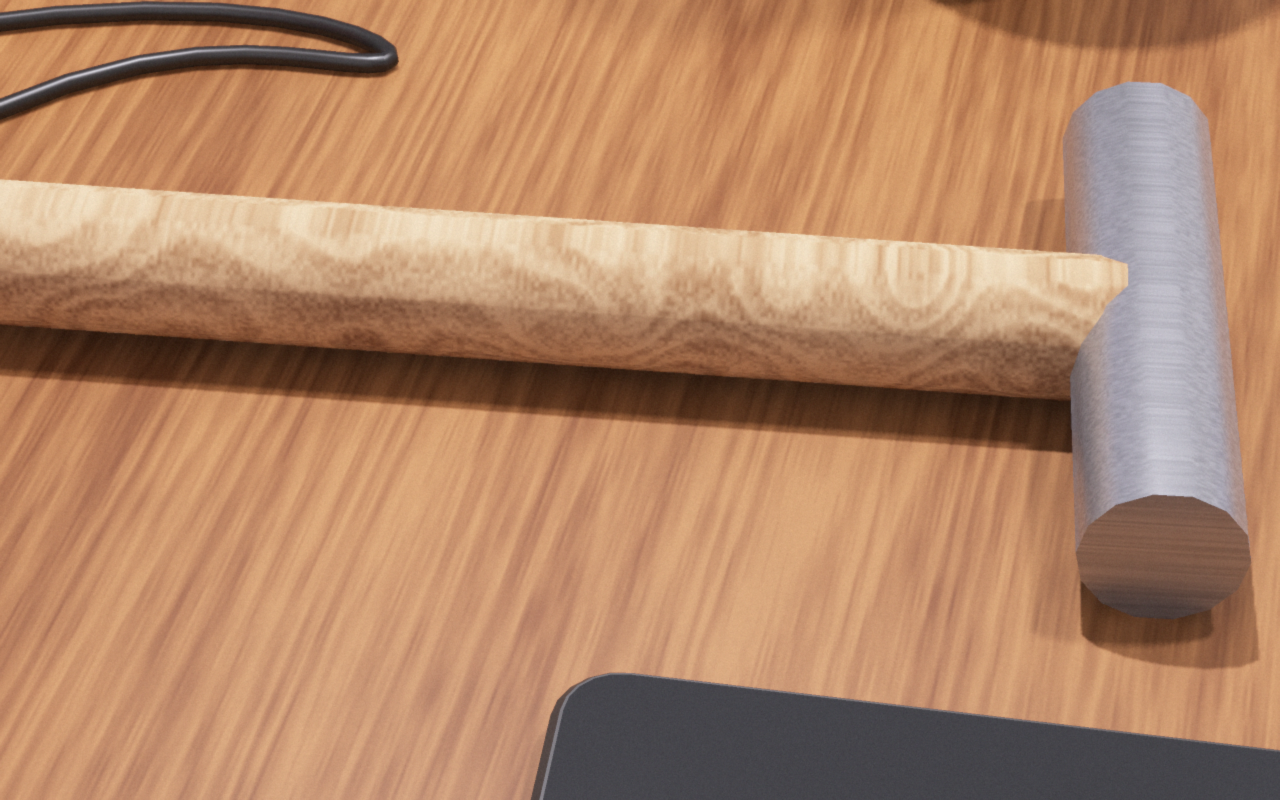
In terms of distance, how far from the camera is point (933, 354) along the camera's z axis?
19.22 inches

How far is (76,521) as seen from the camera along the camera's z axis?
1.562 feet

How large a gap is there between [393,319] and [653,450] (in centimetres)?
4.9

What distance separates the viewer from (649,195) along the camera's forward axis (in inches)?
21.46

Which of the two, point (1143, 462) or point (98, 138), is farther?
point (98, 138)

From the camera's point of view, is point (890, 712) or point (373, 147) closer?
point (890, 712)

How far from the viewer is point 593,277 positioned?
489 mm

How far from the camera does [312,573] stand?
18.43 inches

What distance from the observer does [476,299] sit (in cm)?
49.1

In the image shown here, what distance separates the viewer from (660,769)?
427 mm

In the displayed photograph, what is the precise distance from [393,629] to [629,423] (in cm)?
6.2

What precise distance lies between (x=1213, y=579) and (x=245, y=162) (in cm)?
20.2

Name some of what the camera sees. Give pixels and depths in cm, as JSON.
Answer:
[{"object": "hammer", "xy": [748, 313], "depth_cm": 48.8}]

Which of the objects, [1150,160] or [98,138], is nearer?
[1150,160]

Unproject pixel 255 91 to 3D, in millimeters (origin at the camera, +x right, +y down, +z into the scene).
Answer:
(-74, -60, 568)

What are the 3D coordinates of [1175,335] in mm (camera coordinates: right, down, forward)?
(87, -10, 475)

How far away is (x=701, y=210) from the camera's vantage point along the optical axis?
1.778 feet

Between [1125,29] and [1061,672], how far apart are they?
18.1cm
